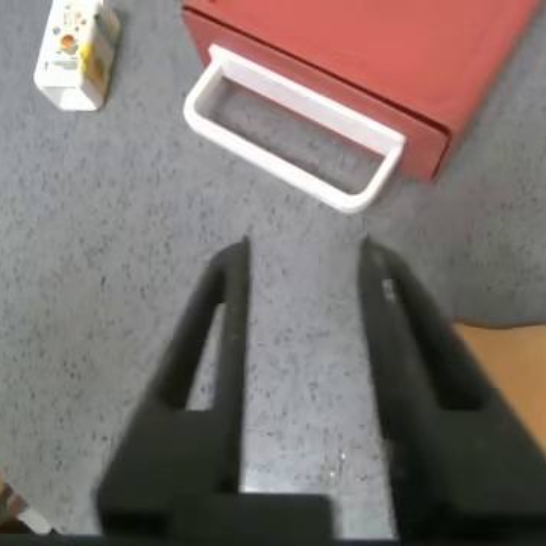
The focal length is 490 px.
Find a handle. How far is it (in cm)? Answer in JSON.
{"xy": [231, 67], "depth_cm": 34.5}
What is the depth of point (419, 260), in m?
0.341
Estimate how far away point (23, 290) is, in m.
0.383
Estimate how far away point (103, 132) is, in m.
0.401
